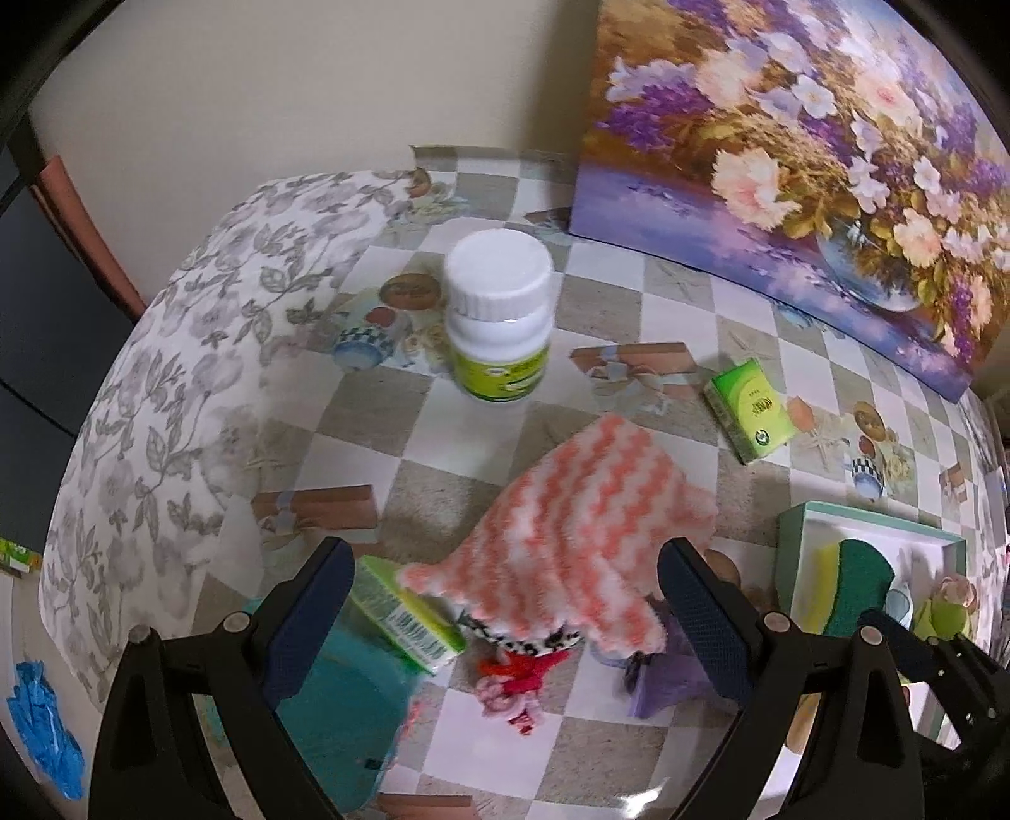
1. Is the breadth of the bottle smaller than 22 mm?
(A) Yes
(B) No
(B)
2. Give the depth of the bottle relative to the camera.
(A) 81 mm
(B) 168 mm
(B)
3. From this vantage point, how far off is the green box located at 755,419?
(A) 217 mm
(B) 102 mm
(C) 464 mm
(A)
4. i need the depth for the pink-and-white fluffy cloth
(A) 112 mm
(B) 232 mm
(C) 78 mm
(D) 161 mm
(D)
